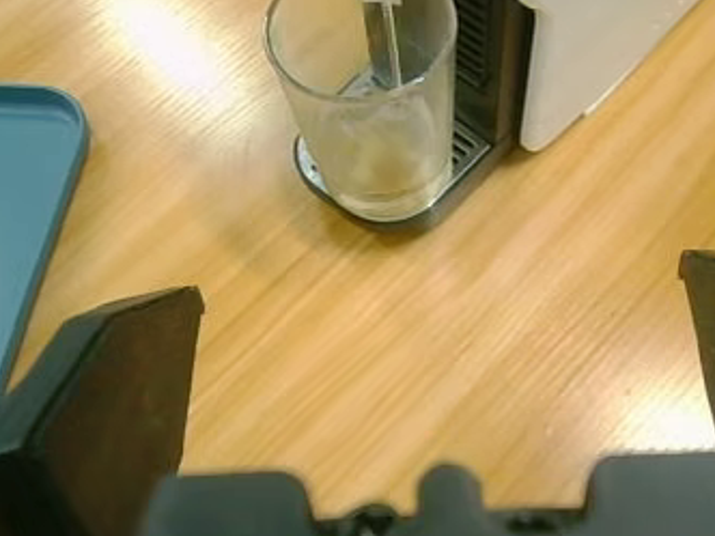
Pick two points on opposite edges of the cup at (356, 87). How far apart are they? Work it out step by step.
Actual span ≈ 6.4 cm
Endpoints: (283, 87), (453, 87)
Span in the image = 453 - 283 = 170 px
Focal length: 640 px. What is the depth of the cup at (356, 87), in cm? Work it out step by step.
Depth = focal length × actual span / span in the image = 640 × 6.4 / 170 = 24.1 cm
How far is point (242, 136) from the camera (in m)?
0.353
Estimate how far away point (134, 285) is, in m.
0.321
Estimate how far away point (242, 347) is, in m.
0.307
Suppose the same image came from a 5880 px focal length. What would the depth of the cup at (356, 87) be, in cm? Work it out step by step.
Depth = focal length × actual span / span in the image = 5880 × 6.4 / 170 = 221.4 cm
